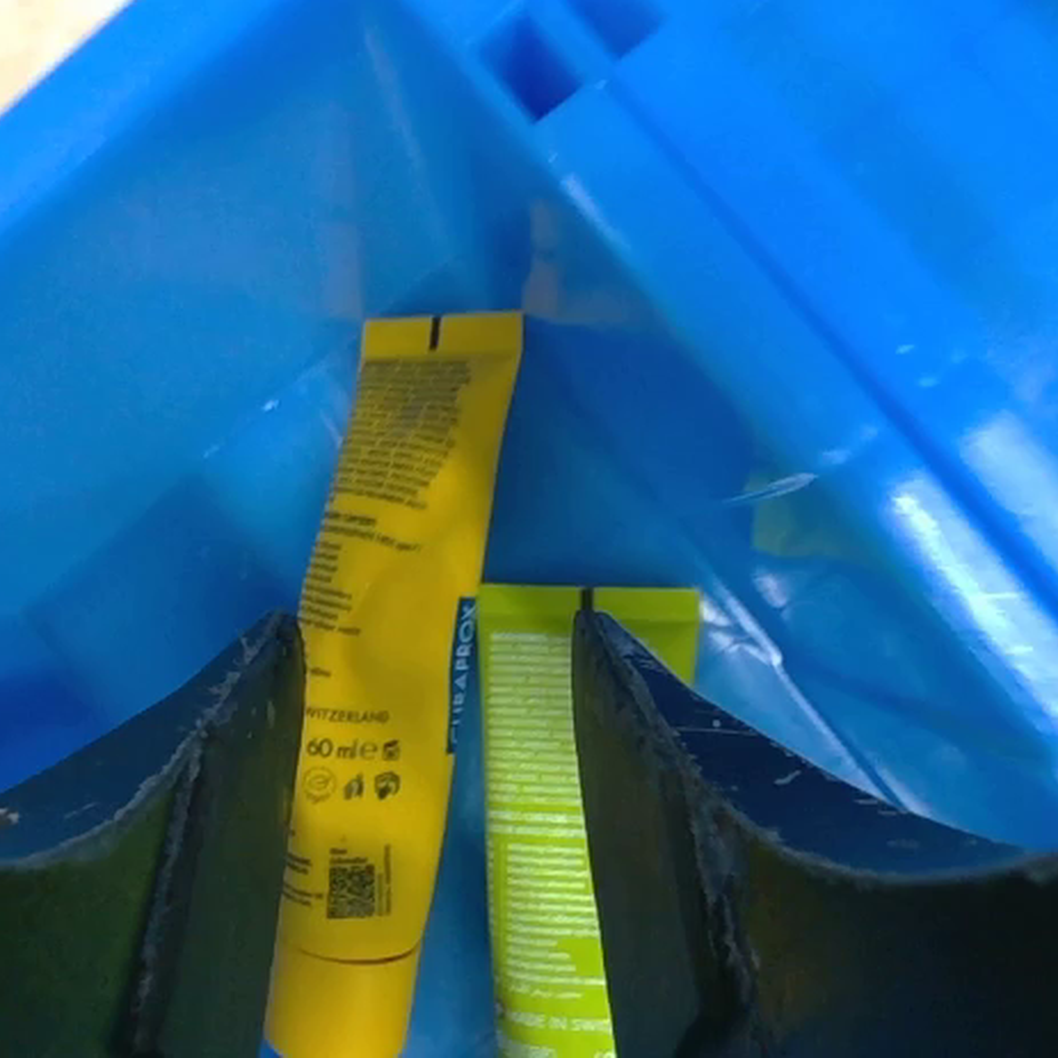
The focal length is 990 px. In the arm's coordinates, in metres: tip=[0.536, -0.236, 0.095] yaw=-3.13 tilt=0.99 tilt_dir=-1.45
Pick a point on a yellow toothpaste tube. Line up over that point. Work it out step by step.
Yellow toothpaste tube: pixel (403, 531)
Where the gripper would land: (473, 633)
Offset right in the picture ≈ -0.012 m
Offset up in the picture ≈ 0.019 m
Picture right, in the arm's axes = (cos(yaw), sin(yaw)) = (cos(-3.13), sin(-3.13)) = (-1.000, -0.012)
Picture up, in the arm's axes = (-sin(yaw), cos(yaw)) = (0.012, -1.000)
Move = offset right · picture right + offset up · picture up = -0.012 · (-1.000, -0.012) + 0.019 · (0.012, -1.000) = (0.012, -0.019) m
Goal = tip + move = (0.536, -0.236) + (0.012, -0.019) = (0.548, -0.255) m
Distance to move = √(0.012² + (-0.019)²) = 0.022 m
Lined up to begin with (within 0.02 m)? 0.022 ≥ 0.02, so no
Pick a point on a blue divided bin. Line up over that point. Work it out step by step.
Blue divided bin: pixel (928, 225)
Where the gripper would land: (473, 633)
Offset right in the picture ≈ 0.093 m
Offset up in the picture ≈ 0.084 m
Picture right, in the arm's axes = (cos(yaw), sin(yaw)) = (cos(-3.13), sin(-3.13)) = (-1.000, -0.012)
Picture up, in the arm's axes = (-sin(yaw), cos(yaw)) = (0.012, -1.000)
Move = offset right · picture right + offset up · picture up = 0.093 · (-1.000, -0.012) + 0.084 · (0.012, -1.000) = (-0.092, -0.085) m
Goal = tip + move = (0.536, -0.236) + (-0.092, -0.085) = (0.444, -0.321) m
Distance to move = √((-0.092)² + (-0.085)²) = 0.125 m
Lined up to begin with (within 0.02 m)? 0.125 ≥ 0.02, so no
